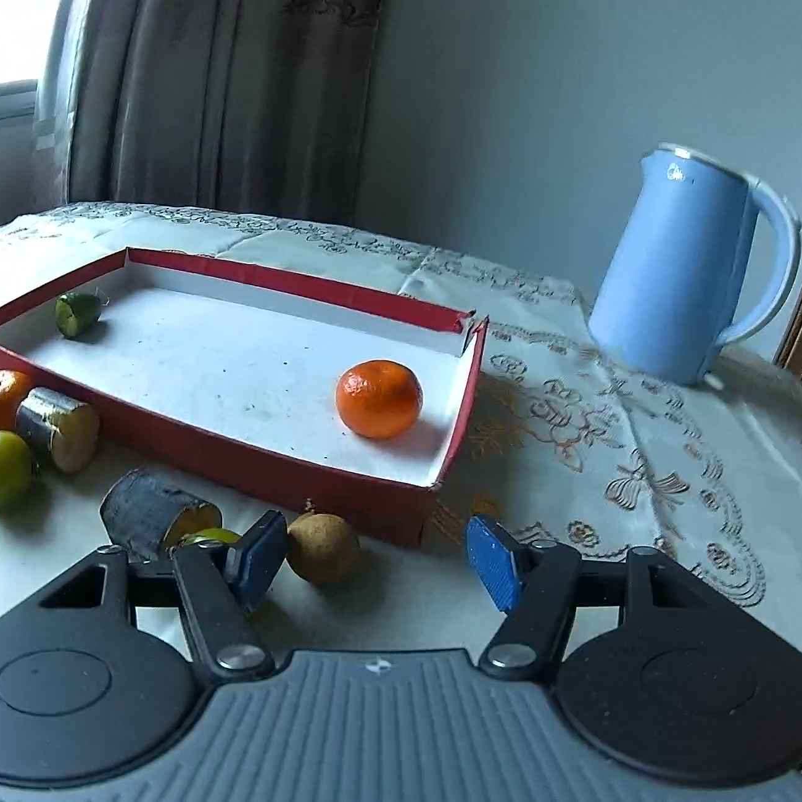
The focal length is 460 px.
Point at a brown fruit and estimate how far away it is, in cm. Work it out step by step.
Pixel: (324, 549)
Edge pixels: (321, 584), (325, 514)
Apparent size = sqrt((325 - 321)^2 + (584 - 514)^2) = 70 px
Real size: about 2.5 cm
Depth = focal length * real size / apparent size = 460 * 2.5 / 70 = 16.4 cm
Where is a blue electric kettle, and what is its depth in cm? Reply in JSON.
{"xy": [667, 301], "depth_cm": 36.7}
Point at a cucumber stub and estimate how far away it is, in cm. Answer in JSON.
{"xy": [78, 310], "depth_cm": 26.8}
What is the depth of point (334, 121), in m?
1.13
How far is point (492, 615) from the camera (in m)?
0.16
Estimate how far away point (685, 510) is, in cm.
23.3
